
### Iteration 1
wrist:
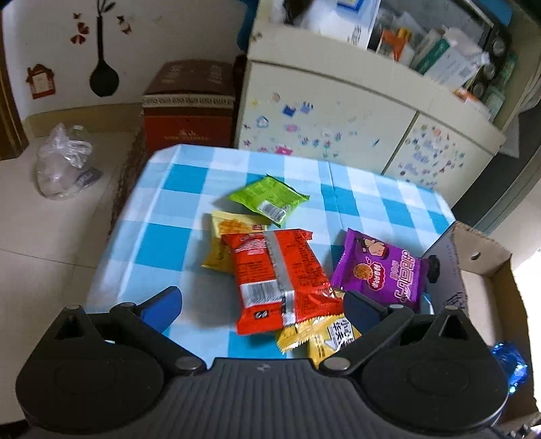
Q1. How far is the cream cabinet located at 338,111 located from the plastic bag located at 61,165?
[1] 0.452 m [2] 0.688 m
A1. [2]

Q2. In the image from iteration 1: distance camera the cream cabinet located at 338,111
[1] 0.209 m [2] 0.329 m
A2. [2]


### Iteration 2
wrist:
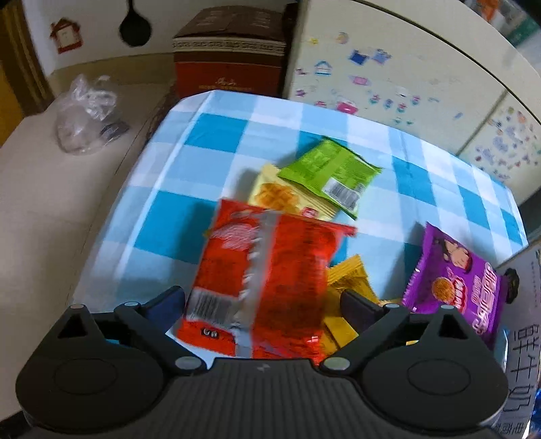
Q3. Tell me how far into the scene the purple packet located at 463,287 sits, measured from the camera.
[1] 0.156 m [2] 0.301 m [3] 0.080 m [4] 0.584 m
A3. [1]

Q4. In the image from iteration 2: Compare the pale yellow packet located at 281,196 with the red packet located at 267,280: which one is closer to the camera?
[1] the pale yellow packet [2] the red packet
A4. [2]


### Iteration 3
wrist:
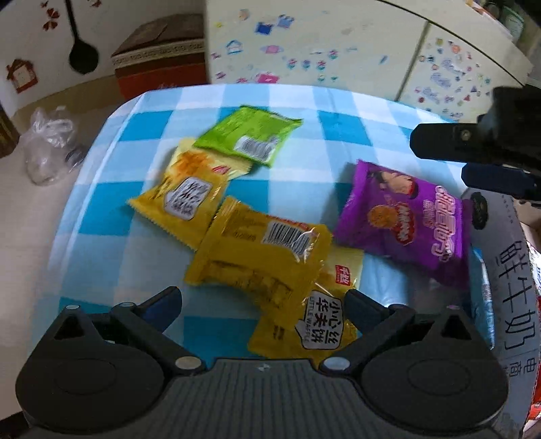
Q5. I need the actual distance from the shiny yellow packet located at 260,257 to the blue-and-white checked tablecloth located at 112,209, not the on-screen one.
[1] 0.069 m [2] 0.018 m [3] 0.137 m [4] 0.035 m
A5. [3]


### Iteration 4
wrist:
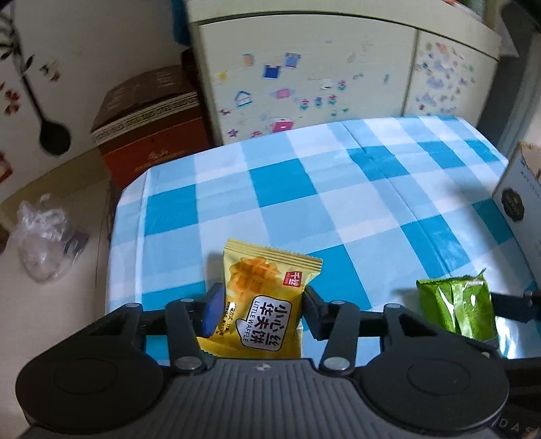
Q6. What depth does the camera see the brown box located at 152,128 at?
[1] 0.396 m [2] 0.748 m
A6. [1]

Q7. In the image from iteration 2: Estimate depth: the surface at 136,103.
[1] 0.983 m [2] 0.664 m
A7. [2]

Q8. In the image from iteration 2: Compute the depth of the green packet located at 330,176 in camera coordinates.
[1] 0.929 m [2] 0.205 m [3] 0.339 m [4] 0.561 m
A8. [2]

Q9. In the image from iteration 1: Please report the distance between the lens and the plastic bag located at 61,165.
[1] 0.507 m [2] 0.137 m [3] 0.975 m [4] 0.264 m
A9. [1]

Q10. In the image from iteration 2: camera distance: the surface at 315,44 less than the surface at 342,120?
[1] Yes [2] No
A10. [1]

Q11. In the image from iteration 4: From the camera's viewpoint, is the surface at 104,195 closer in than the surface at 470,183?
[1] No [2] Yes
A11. [1]

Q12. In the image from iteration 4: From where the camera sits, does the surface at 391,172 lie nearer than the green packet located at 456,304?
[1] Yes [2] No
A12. [2]

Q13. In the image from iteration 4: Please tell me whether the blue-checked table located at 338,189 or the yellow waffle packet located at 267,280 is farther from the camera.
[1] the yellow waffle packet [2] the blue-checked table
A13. [2]

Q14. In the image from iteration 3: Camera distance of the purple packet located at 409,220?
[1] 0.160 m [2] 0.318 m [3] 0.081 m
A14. [1]

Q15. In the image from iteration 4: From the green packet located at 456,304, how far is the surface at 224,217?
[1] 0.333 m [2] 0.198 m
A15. [2]

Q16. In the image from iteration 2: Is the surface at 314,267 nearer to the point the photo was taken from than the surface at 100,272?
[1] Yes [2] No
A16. [1]

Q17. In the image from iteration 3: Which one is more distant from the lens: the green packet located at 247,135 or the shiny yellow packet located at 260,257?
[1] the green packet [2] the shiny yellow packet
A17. [1]

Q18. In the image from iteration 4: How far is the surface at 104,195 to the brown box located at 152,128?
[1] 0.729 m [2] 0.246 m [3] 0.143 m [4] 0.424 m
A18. [4]

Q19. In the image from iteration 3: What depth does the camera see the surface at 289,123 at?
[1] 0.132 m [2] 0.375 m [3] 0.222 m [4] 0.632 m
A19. [3]

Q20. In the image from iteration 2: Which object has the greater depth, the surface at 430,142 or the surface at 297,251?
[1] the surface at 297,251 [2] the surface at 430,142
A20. [2]

